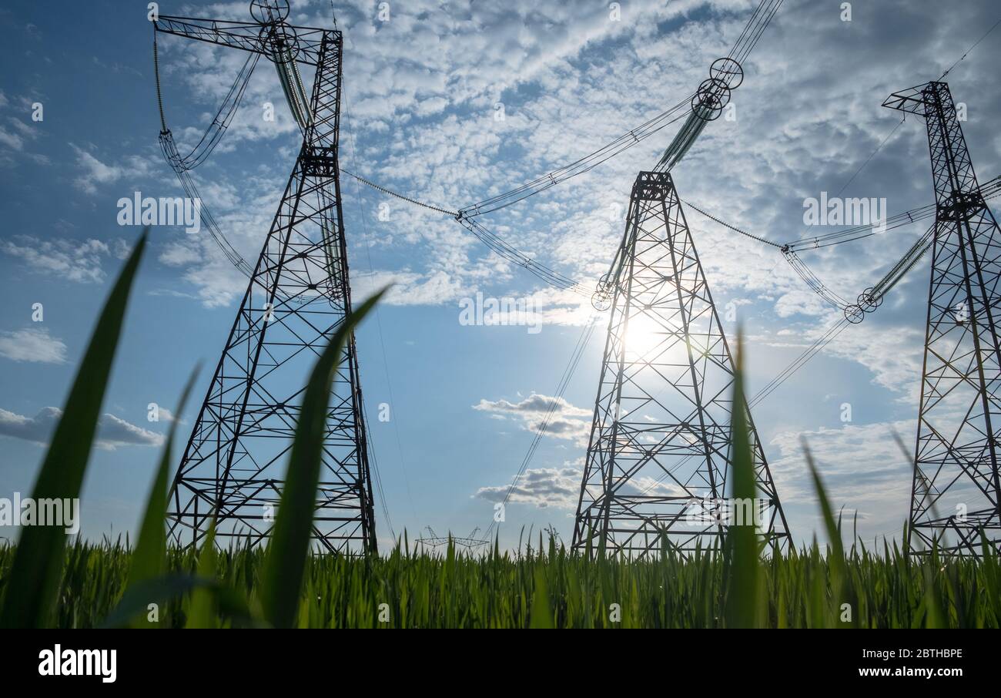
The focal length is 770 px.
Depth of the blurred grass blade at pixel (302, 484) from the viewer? around 28.4 cm
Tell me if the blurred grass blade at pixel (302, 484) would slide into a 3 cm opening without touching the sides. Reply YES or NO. YES
